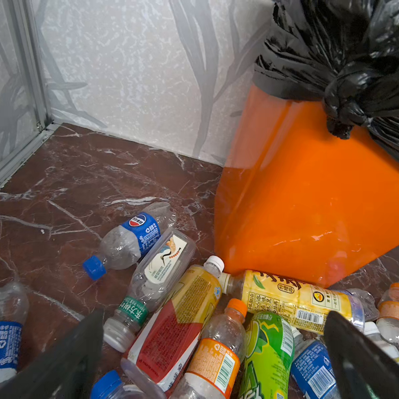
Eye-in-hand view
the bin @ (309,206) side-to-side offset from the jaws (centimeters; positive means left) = -12.0
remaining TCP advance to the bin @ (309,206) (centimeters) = 17.4
